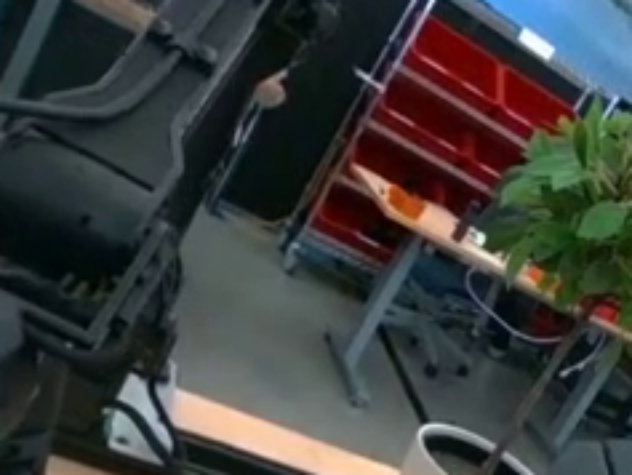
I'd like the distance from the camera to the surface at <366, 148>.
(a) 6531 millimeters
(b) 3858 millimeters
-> b
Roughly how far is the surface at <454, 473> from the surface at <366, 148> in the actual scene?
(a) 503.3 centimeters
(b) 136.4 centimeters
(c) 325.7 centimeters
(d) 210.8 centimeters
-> c
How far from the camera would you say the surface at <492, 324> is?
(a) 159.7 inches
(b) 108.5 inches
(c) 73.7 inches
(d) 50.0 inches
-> a
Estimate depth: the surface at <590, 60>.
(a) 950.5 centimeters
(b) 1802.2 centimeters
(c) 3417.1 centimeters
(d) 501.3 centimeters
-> d
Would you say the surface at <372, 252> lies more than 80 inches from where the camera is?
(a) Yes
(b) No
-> a
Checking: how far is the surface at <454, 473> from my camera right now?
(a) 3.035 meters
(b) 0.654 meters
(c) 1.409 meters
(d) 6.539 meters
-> b
